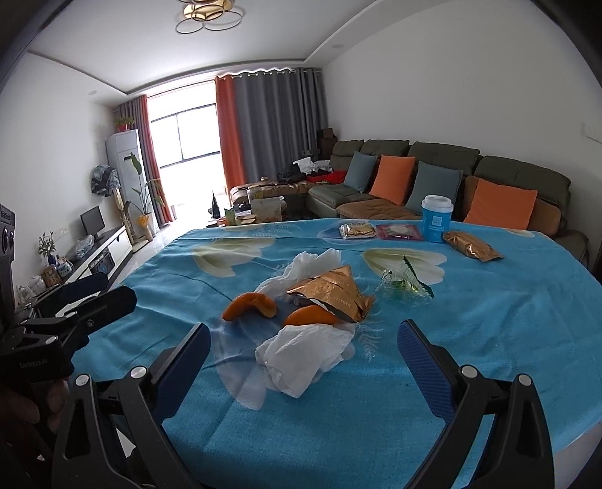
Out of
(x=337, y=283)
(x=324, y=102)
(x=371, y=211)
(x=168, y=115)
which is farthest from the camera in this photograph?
(x=324, y=102)

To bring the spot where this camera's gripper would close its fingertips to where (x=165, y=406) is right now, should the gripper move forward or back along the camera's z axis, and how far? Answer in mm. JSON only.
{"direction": "back", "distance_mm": 71}

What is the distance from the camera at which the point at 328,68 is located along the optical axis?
9.289ft

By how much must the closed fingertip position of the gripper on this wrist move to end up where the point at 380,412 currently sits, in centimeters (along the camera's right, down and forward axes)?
(5.6, 7.4, 0.6)

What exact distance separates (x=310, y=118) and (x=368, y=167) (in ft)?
6.922

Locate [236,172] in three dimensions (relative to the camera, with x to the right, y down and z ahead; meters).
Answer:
(-1.081, -1.450, 3.473)

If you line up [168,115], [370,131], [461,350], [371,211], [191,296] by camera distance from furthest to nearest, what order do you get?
[168,115] > [370,131] > [371,211] > [191,296] > [461,350]

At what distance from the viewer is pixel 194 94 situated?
2.792m

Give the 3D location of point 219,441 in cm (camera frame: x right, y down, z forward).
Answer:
(-6.0, 13.0, 12.1)

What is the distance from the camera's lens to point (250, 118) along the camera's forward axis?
3140mm

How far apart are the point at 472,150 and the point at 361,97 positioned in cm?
189.9

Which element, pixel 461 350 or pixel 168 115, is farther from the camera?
pixel 168 115

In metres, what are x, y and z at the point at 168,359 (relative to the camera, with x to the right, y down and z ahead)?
(-0.052, 0.038, 0.073)

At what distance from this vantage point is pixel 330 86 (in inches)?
118.43

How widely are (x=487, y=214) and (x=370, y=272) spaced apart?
1.150 meters

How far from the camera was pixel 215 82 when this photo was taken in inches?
105.99

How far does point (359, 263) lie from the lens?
32.5cm

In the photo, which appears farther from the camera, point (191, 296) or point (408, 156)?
point (408, 156)

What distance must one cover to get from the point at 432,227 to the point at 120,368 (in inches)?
19.37

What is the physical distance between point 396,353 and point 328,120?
4111 millimetres

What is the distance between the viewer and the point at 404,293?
0.826 ft

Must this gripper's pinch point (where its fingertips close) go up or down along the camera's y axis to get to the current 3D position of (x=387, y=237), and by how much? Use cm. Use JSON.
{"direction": "up", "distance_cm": 7.9}

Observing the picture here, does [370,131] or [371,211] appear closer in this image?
[371,211]

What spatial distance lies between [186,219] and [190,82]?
237.3 centimetres

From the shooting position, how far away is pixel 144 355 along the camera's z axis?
7.60 inches

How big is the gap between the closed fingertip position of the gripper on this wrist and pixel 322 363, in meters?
0.067

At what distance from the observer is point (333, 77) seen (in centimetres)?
280.7
